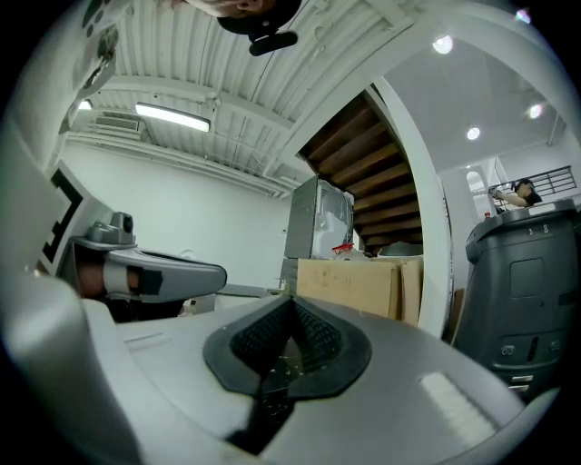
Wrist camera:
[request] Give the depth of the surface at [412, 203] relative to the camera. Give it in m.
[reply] It's roughly 1.474m from the lens.
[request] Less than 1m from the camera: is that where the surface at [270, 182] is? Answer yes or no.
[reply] no
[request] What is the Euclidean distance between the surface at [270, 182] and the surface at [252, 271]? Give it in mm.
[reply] 1825mm
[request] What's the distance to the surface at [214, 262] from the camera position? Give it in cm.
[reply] The camera is 226.2cm from the surface at [214, 262].
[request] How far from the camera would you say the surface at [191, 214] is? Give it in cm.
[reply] The surface at [191, 214] sits about 218.4cm away.
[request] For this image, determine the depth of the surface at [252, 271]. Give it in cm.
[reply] Its depth is about 259.7cm.
